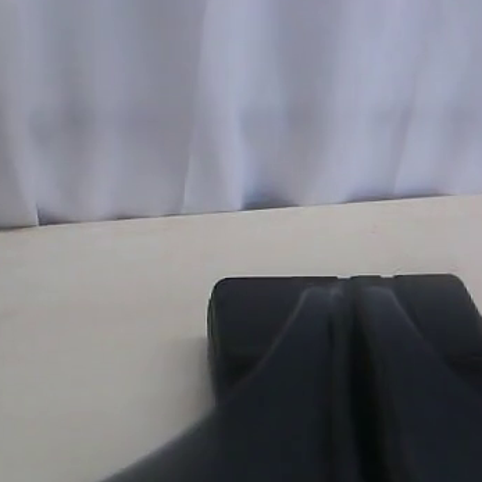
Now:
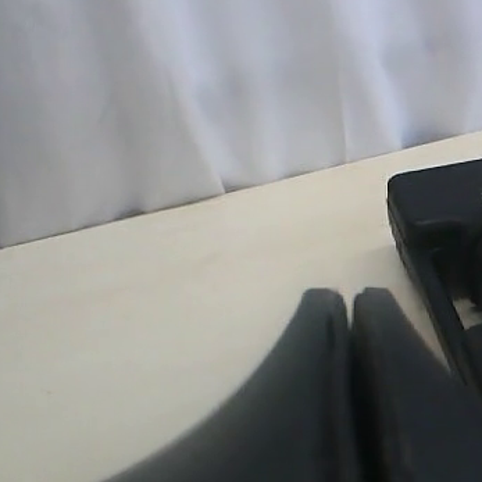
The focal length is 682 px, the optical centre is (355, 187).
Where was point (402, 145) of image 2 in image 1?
[242, 205]
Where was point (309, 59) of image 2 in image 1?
[162, 109]
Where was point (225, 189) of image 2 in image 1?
[40, 221]
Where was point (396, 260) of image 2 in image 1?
[205, 362]
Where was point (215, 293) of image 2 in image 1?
[1, 365]
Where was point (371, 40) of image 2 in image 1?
[232, 104]
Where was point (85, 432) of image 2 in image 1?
out of view
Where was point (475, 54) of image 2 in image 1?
[332, 135]
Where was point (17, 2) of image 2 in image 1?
out of view
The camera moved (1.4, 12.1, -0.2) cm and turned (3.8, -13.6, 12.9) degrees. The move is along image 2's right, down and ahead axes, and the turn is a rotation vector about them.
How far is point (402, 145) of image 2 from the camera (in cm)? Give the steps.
Same point in image 1: (242, 205)
Lens distortion: small
With the camera's turn undone = (242, 205) rotated by (-3.8, 13.6, -12.9) degrees = (415, 256)
Disparity in y = 256 - 145 = 111 px
Pixels from centre = 256 - 187 = 69 px
Depth = (focal length · move down - pixels from centre · move ahead) / disparity = (682 · 12.1 - 69 · (-0.2)) / 111 = (8252.2 - (-13.8)) / 111 = 8266 / 111 = 74.5 cm
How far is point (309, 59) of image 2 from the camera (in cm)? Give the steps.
Same point in image 1: (162, 109)
Lens distortion: small
With the camera's turn undone = (162, 109) rotated by (-3.8, 13.6, -12.9) degrees = (321, 182)
Disparity in y = 182 - 59 = 123 px
Pixels from centre = 182 - 187 = -5 px
Depth = (focal length · move down - pixels from centre · move ahead) / disparity = (682 · 12.1 - (-5) · (-0.2)) / 123 = (8252.2 - 1) / 123 = 8251.2 / 123 = 67.1 cm
